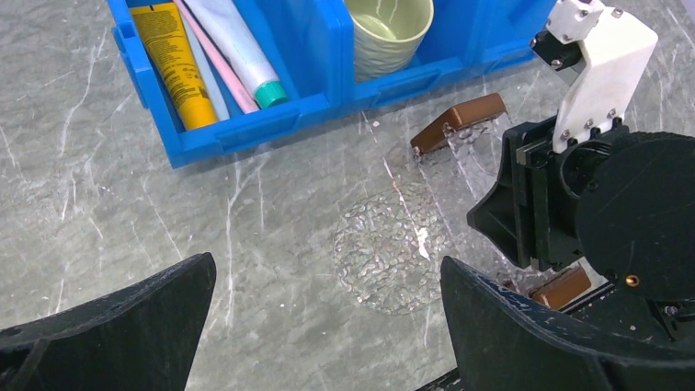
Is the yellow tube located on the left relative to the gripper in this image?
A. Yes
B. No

A

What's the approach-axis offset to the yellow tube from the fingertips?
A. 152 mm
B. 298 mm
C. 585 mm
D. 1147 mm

B

